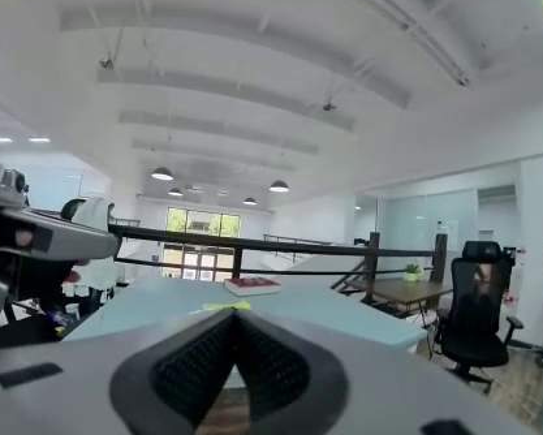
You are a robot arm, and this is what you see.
distance from camera to the spot at (264, 168)? Use a full sentence.
The range from the camera to the spot at (264, 168) is 6.36 m.
distance from camera to the red book seen at (253, 288)? Use a full sentence.
The range from the camera to the red book seen at (253, 288) is 0.97 m.
distance from camera to the spot at (116, 271)? Use a full sentence.
The range from the camera to the spot at (116, 271) is 0.82 m.
distance from camera to the spot at (340, 231)? Use a full sentence.
The range from the camera to the spot at (340, 231) is 4.85 m.
distance from camera to the spot at (305, 246)? Use a full sentence.
The range from the camera to the spot at (305, 246) is 1.58 m.
distance from camera to the spot at (184, 56)? Use a full sentence.
The range from the camera to the spot at (184, 56) is 2.41 m.
